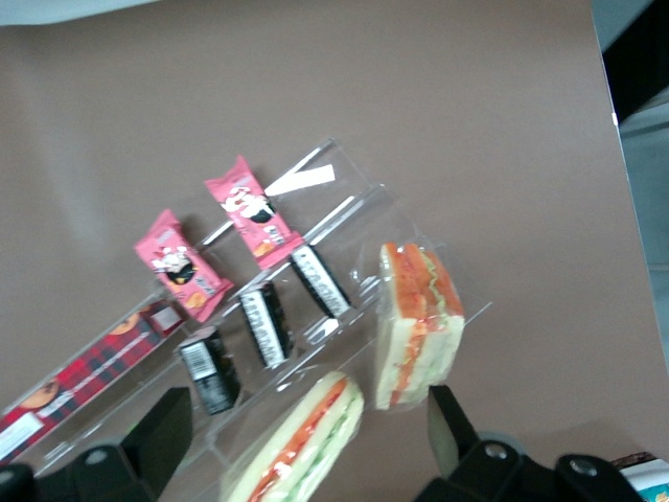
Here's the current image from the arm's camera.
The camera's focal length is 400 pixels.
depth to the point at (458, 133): 52.5 cm
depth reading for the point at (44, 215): 50.0 cm
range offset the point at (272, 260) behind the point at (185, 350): 9.1 cm
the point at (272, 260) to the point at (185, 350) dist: 13.8 cm
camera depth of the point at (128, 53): 50.2 cm
